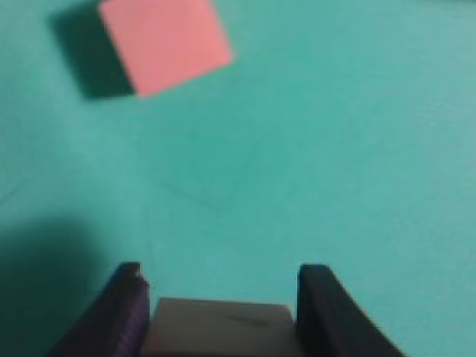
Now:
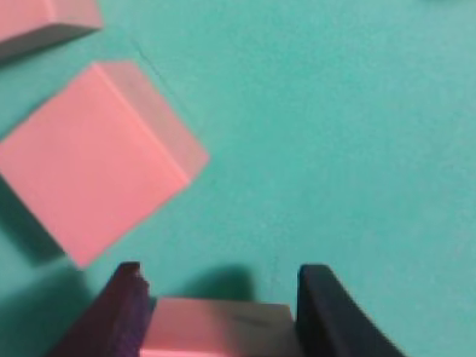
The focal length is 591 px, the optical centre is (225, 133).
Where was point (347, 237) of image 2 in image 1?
[308, 141]
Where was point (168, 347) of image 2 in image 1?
moved
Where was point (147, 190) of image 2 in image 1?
[199, 57]
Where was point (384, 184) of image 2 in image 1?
[344, 112]
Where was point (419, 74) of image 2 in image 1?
[390, 43]
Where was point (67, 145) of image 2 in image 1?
[154, 11]
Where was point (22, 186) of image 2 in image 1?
[114, 30]
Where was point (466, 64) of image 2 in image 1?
[421, 46]
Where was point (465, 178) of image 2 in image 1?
[397, 122]
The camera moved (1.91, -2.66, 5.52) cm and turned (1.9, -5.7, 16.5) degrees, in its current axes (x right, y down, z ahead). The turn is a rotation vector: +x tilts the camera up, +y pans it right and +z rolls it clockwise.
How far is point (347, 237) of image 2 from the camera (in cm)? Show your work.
Match in image 1: (308, 141)
Lens distortion: small
Without the rotation = (308, 141) rotated by (-1.9, 5.7, -16.5) degrees = (370, 128)
Disparity in y = 128 - 237 = -109 px
Pixels from centre = 128 - 133 = -5 px
Depth = (focal length × move down - pixels from centre × move ahead) / disparity = (591 × (-2.66) - (-5) × 5.52) / (-109) = (-1572.06 - (-27.6)) / (-109) = -1544.46 / (-109) = 14.2 cm
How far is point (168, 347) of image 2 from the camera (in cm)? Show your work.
Match in image 1: it moved, so can't triangulate
Depth by eye ≈ 10.1 cm
